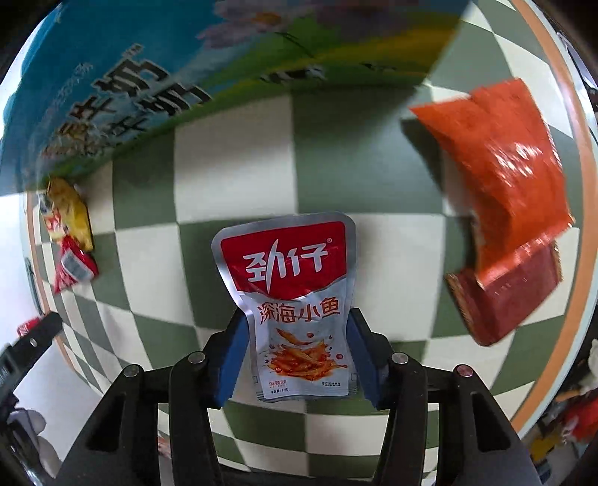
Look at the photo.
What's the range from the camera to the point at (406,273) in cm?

12.5 cm

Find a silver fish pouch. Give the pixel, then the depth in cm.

(295,299), 11.1 cm

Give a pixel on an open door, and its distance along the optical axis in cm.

not in frame

